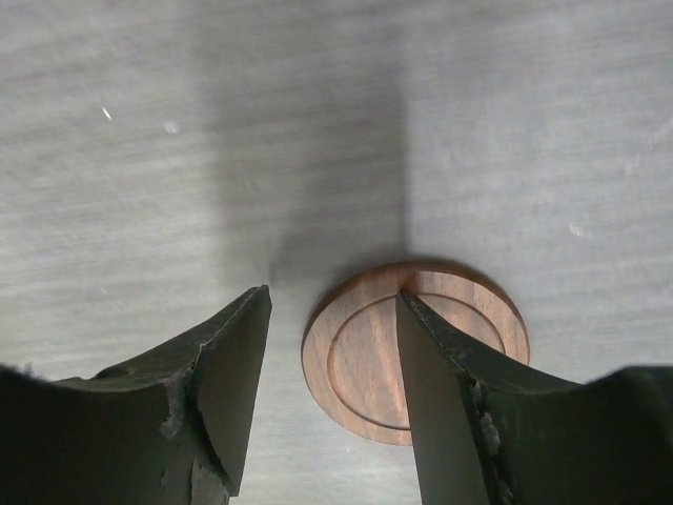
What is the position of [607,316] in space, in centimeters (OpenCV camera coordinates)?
(10.2, 2.4, 15.4)

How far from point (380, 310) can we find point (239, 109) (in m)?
0.085

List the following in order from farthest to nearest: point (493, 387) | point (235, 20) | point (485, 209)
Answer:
point (485, 209)
point (235, 20)
point (493, 387)

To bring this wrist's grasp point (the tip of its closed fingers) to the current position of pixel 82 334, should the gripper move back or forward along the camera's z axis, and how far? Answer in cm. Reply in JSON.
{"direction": "forward", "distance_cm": 2.1}

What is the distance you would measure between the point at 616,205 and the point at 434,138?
0.216 ft

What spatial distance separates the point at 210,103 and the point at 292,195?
3.9cm

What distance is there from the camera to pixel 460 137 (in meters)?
0.130

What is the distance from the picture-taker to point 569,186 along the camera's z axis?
0.441ft

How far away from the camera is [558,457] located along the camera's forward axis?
4.8cm

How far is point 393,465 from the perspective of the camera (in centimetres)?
19.6

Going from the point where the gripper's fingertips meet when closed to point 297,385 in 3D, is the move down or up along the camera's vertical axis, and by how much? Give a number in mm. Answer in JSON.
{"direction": "down", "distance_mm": 40}

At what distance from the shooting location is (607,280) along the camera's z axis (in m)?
0.148

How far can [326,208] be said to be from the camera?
14.2 centimetres

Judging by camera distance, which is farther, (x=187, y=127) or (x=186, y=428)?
(x=187, y=127)

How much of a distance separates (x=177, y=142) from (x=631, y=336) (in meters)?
0.181

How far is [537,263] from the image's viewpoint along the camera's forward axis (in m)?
0.147

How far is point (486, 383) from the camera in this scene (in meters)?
0.067

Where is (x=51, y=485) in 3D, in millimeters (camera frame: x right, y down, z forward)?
(-31, 25, 44)

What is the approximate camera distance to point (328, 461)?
0.647ft

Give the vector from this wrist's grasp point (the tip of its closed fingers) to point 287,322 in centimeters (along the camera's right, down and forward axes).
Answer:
(-1.7, 1.0, 1.4)

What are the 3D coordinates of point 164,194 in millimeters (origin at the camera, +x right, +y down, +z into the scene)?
(-60, -20, 142)

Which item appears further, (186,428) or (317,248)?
(317,248)

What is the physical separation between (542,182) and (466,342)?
6.9 cm

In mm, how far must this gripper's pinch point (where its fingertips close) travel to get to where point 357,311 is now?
12

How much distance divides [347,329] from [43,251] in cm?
11.9

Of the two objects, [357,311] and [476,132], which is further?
[357,311]

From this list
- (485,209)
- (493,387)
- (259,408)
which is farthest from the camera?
(259,408)
